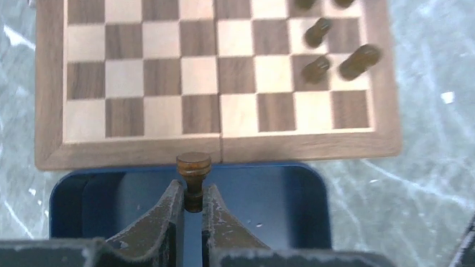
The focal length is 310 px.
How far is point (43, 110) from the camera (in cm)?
23.9
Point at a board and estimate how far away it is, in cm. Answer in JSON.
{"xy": [136, 153], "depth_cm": 23.7}
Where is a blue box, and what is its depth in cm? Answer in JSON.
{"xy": [279, 194], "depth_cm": 25.9}
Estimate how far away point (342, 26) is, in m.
0.25
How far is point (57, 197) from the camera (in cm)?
20.6
